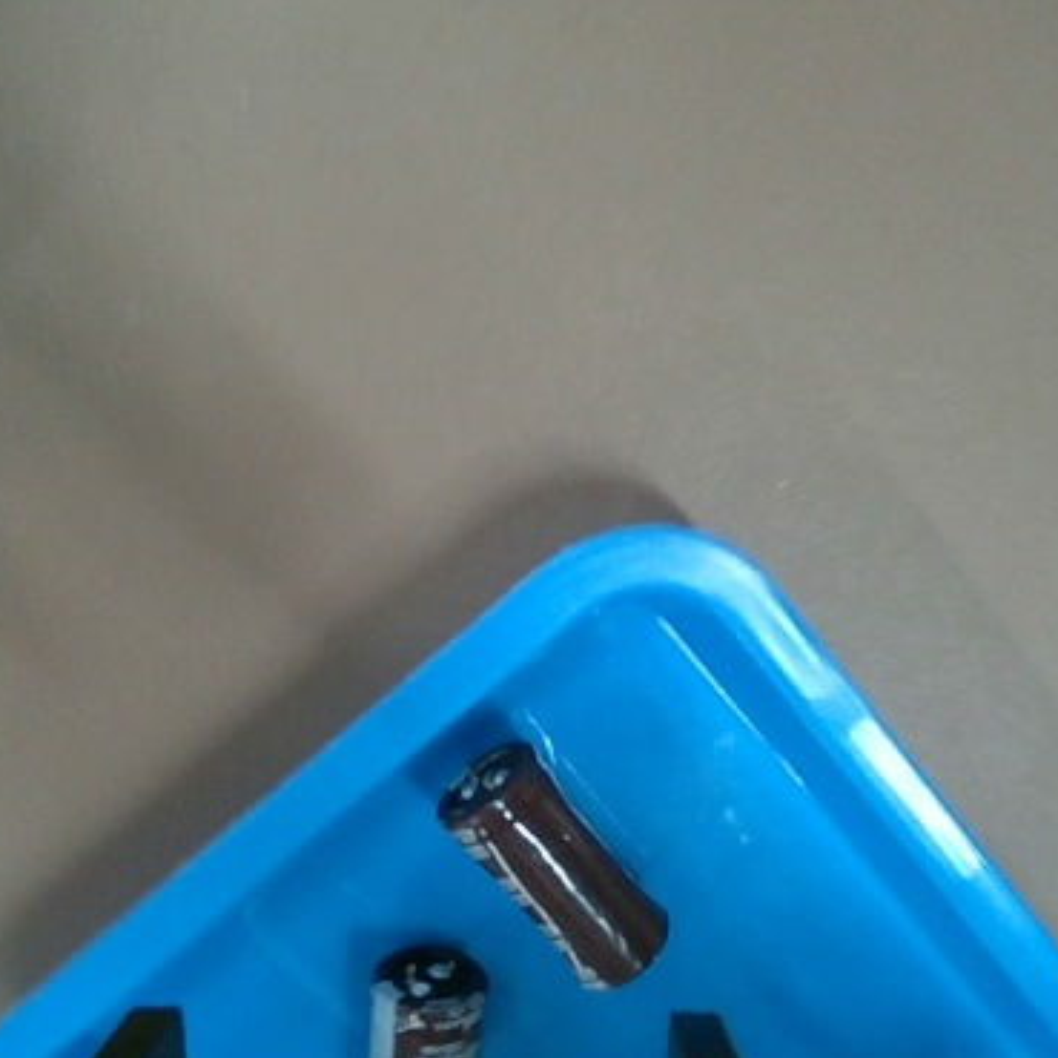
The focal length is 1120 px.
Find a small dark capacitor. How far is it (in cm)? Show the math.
Position in the image: (431, 990)
Endpoints: (371, 1046), (477, 1054)
Span in pixels = sqrt((477 - 371)^2 + (1054 - 1046)^2) = 106 px
Physical span ≈ 2.7 cm
Depth = focal length * physical span / span in pixels = 1120 * 2.7 / 106 = 28.5 cm
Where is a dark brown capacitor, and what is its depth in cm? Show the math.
Position in the image: (506, 807)
Endpoints: (470, 767), (645, 968)
Span in pixels = sqrt((645 - 470)^2 + (968 - 767)^2) = 267 px
Physical span ≈ 6.7 cm
Depth = focal length * physical span / span in pixels = 1120 * 6.7 / 267 = 28.1 cm
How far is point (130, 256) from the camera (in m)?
0.246
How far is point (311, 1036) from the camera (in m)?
0.310
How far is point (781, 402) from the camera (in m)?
0.266
